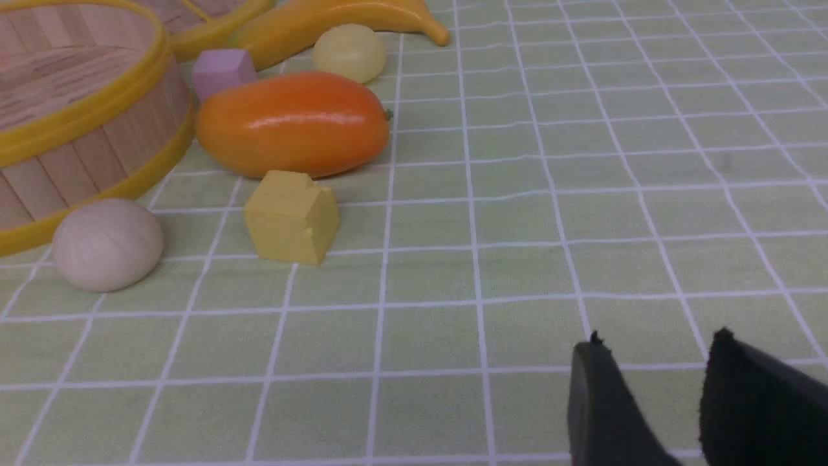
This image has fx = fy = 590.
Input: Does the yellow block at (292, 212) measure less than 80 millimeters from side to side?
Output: Yes.
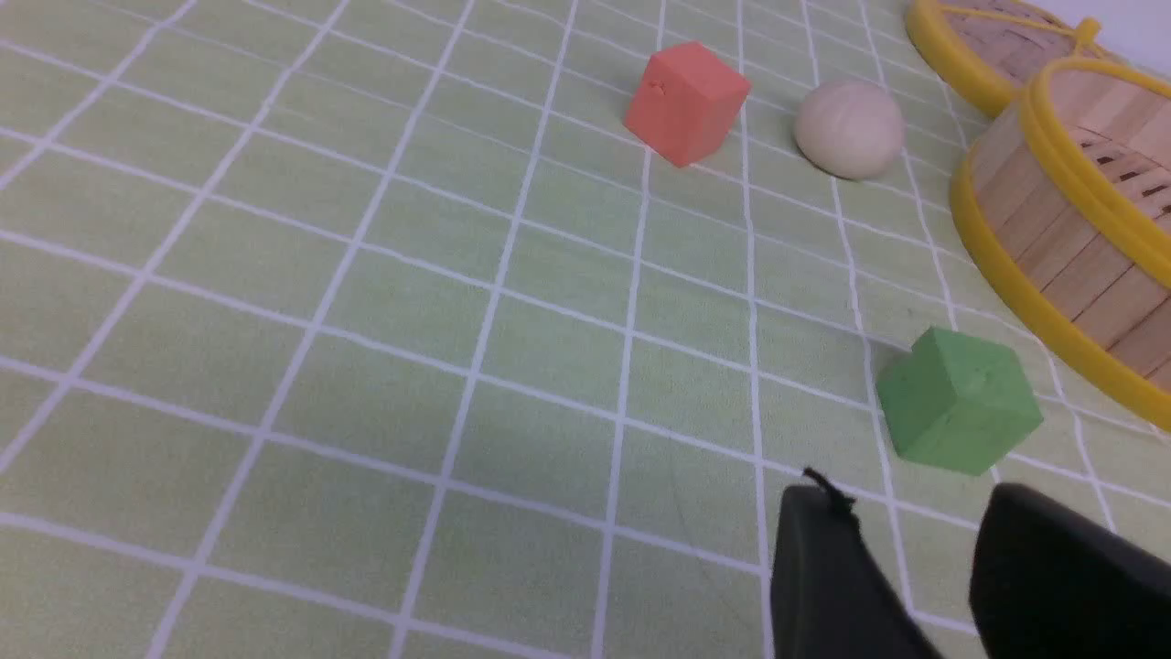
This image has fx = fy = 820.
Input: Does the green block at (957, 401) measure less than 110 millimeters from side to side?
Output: Yes.
